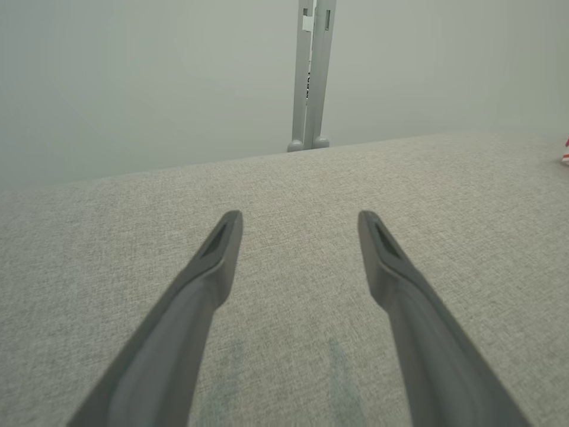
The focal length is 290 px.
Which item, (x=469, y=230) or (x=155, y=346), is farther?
(x=469, y=230)

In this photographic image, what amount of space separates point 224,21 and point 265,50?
0.293ft

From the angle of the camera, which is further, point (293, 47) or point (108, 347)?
point (293, 47)

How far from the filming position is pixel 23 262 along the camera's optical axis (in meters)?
0.176

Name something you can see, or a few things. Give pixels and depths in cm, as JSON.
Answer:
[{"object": "grey post", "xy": [316, 72], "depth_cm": 59.8}]

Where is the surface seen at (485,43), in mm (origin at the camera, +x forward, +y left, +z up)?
(691, -512, 433)

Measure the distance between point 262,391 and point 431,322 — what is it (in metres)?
0.089

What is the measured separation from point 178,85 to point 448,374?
1.895 feet

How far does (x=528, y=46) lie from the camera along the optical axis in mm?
738

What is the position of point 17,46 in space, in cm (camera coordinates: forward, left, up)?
(40.4, 39.6, 24.7)

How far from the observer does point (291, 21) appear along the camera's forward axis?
52.0cm

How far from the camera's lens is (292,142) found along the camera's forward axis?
67.3cm

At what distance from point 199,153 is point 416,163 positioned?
0.444 metres

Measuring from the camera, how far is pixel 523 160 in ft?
1.097

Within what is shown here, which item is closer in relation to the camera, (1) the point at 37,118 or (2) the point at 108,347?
(2) the point at 108,347

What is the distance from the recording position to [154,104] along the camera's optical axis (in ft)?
1.710

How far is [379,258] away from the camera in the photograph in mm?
80

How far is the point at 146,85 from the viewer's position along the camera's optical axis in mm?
498
